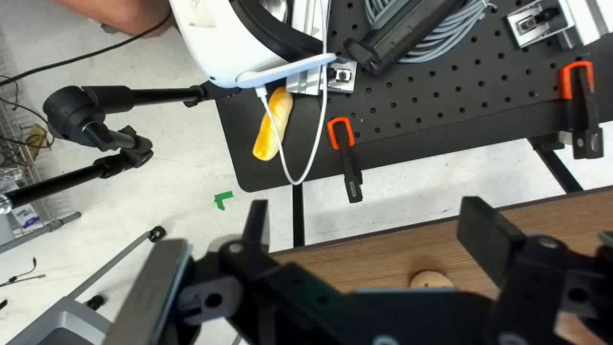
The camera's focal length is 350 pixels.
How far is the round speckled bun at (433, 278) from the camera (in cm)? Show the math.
Real span ≈ 5.1 cm
Endpoints: (410, 279), (448, 278)
Span in pixels = √((448 - 410)² + (279 - 278)²) = 38 px
Distance from the camera = focal length · real span / span in pixels = 350 · 5.1 / 38 = 47.0 cm
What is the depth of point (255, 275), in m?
0.095
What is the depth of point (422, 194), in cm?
125.6
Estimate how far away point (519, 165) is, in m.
1.186
